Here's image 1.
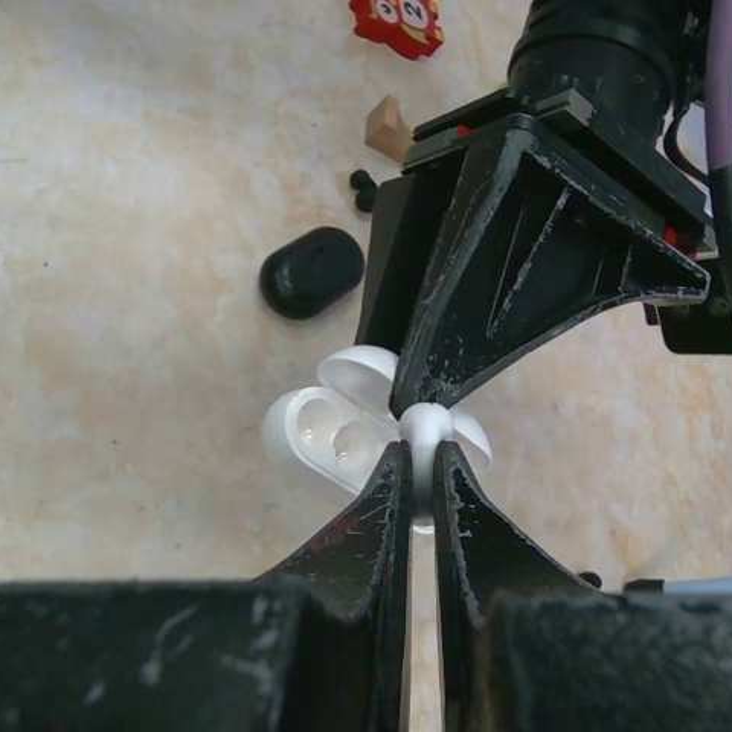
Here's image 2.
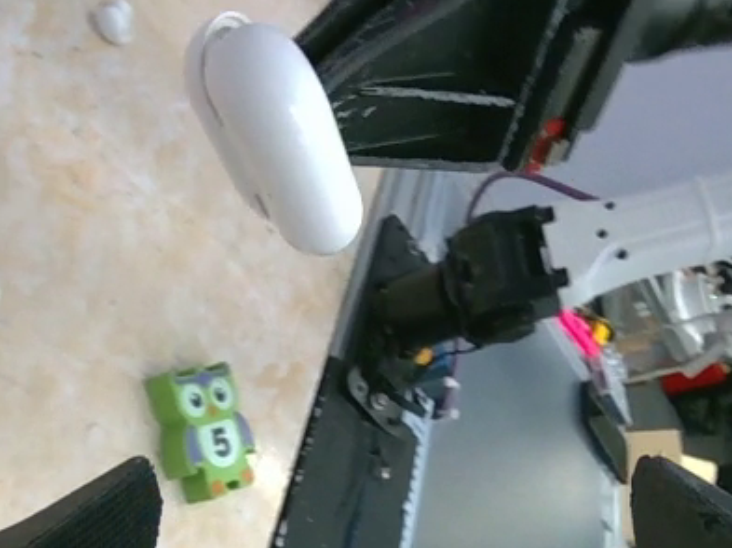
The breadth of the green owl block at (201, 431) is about 5.0 centimeters.
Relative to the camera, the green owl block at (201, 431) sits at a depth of 42.2 centimeters.
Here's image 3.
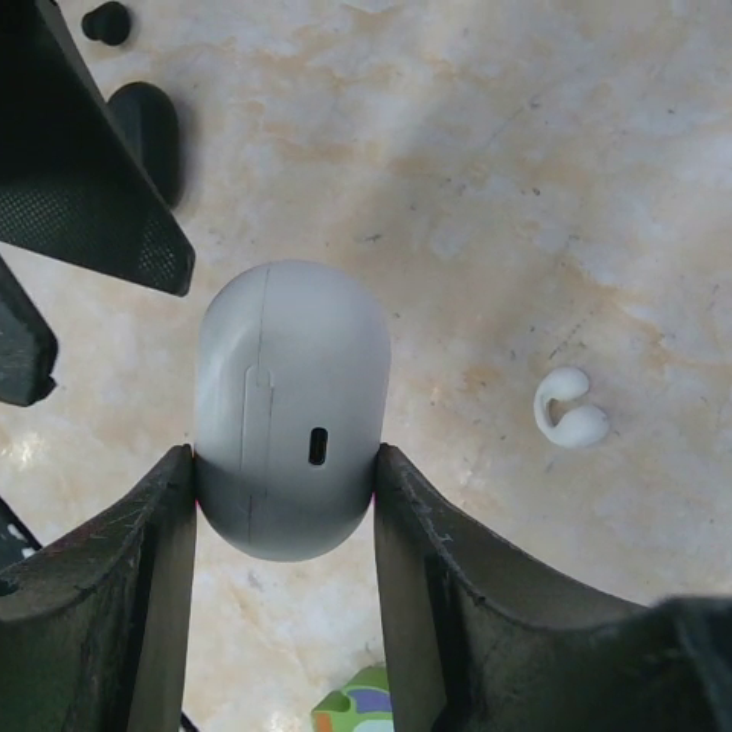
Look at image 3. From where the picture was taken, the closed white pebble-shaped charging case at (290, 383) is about 12.6 centimeters away.
